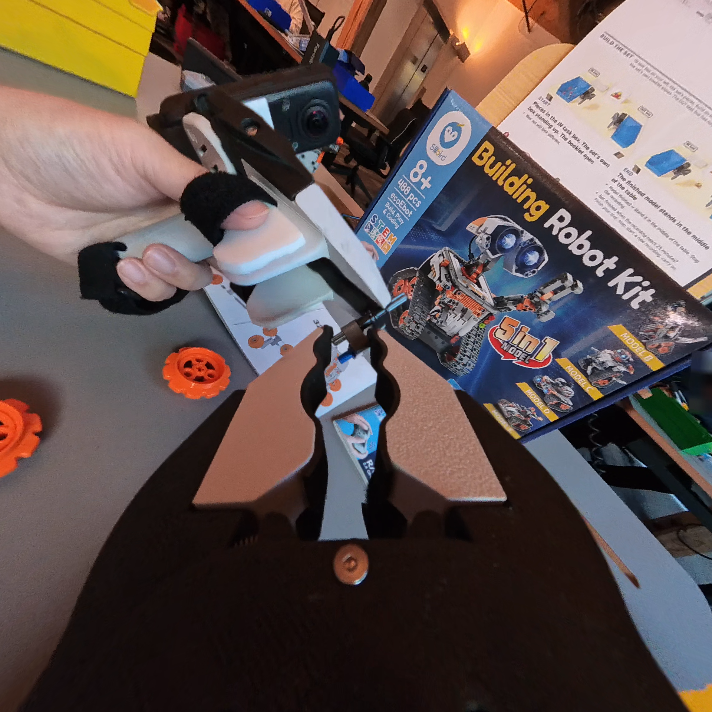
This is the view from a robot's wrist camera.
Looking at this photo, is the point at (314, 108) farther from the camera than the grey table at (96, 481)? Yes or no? Yes.
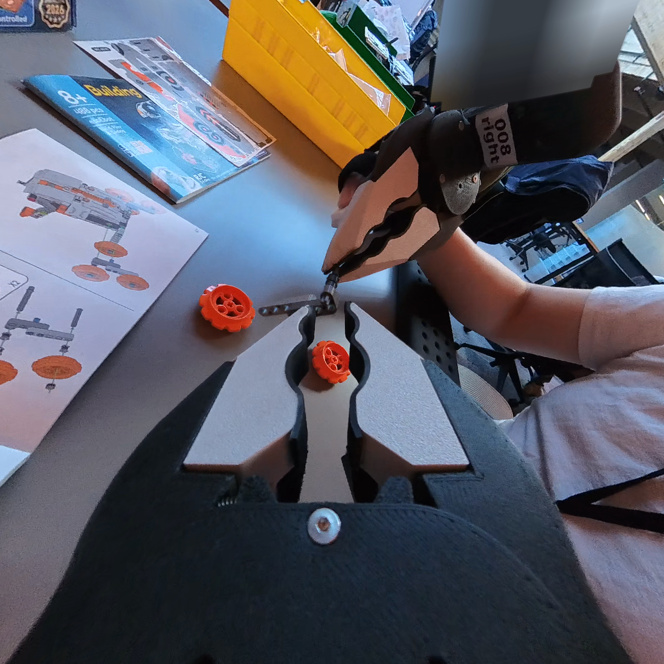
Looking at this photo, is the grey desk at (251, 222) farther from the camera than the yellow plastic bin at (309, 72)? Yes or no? No.
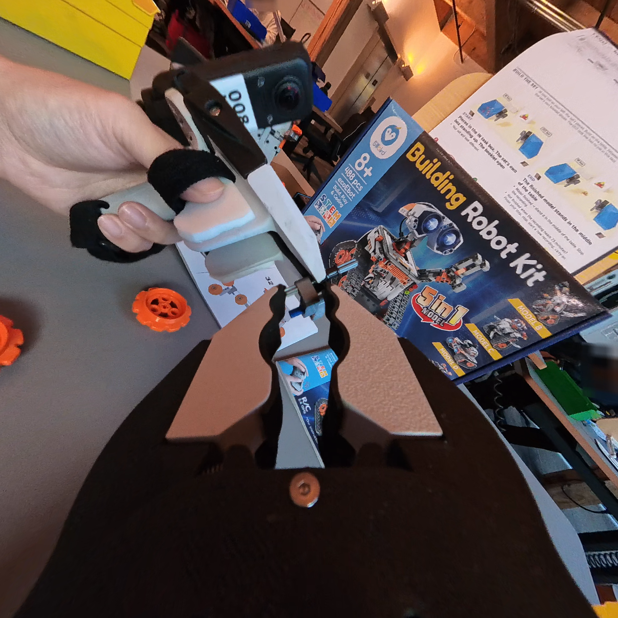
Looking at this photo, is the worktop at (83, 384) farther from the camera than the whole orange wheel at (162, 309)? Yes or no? No.
